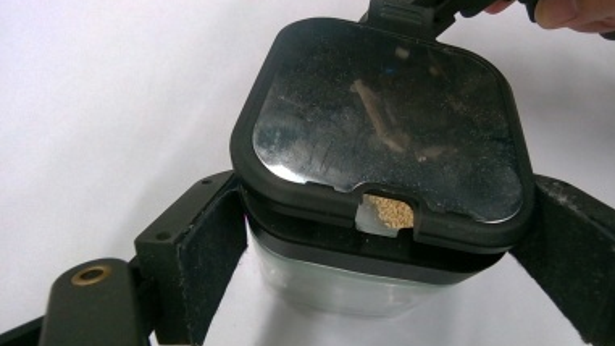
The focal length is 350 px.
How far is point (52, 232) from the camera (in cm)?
15.5
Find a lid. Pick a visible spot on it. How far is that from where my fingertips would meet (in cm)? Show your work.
Where the fingertips would meet: pixel (373, 192), depth ≈ 11.2 cm
Lid: pixel (378, 117), depth ≈ 8.2 cm
Forward = object depth - fingertip depth = 8.2 - 11.2 = -3.0 cm
Right of the fingertips ≈ -0.1 cm
Down from the fingertips ≈ -1.8 cm
Distance = sqrt(forward^2 + right^2 + down^2) = sqrt((-3.0)^2 + (-0.1)^2 + (-1.8)^2) = 3.5 cm
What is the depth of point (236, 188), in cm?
8.8
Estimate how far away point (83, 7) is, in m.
0.221
